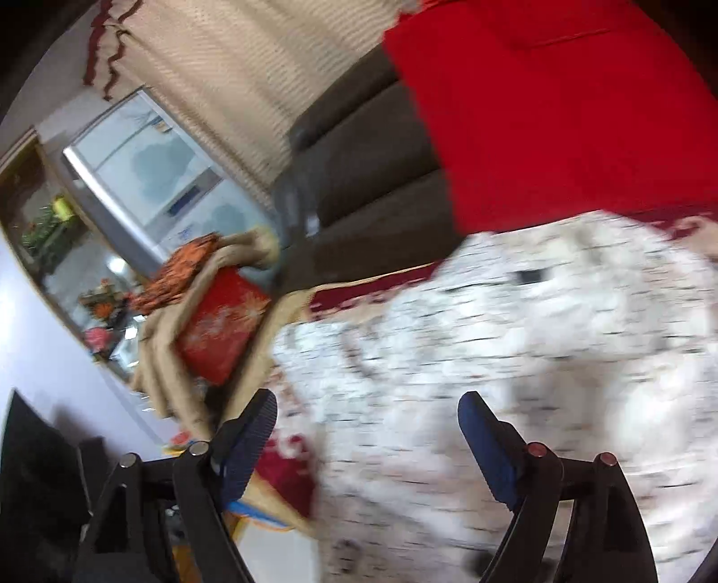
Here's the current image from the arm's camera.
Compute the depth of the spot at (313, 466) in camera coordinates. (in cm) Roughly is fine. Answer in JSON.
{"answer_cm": 32}
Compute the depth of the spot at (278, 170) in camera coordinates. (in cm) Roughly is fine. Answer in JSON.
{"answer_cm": 103}
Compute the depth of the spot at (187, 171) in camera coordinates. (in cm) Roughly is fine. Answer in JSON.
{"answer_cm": 90}
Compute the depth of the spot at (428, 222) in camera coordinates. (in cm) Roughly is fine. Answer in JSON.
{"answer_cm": 50}
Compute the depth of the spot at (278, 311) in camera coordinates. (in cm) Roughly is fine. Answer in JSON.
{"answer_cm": 73}
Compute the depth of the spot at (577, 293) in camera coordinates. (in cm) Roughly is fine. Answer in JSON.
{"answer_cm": 21}
